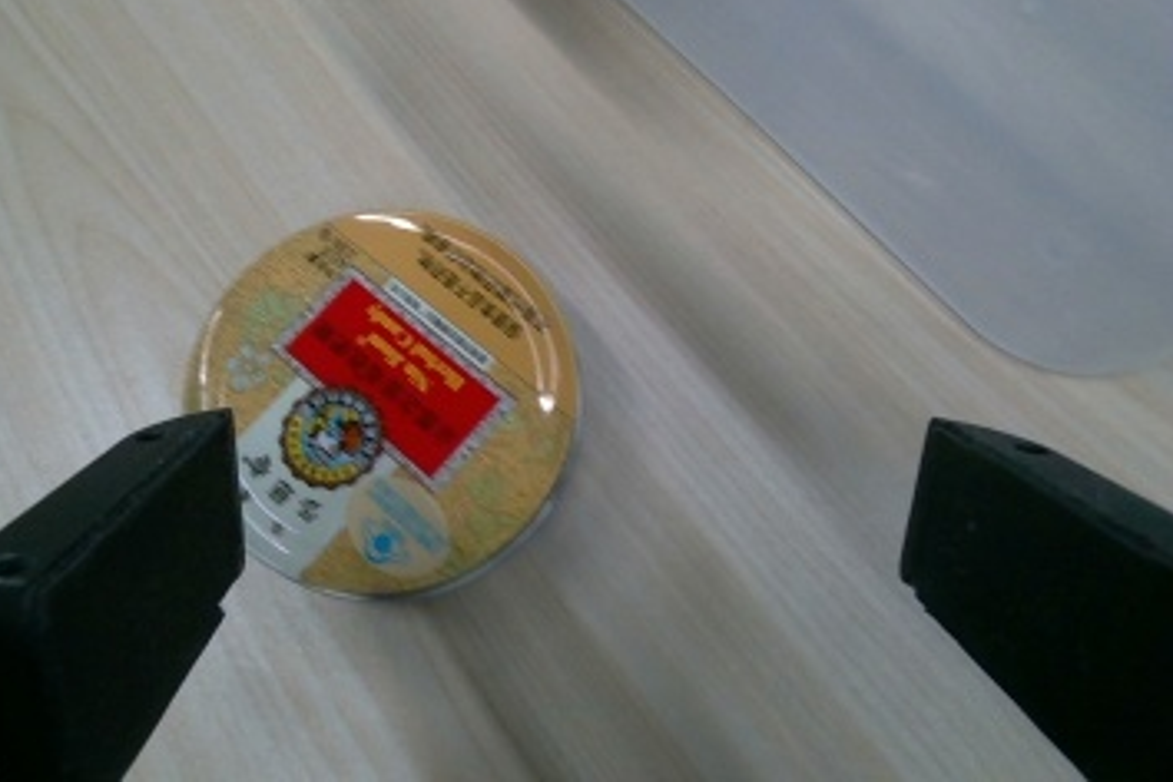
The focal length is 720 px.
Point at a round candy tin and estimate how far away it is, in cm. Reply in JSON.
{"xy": [386, 352], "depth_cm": 12.7}
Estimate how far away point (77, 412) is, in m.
0.151
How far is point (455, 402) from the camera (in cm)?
12.3
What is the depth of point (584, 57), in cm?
17.0
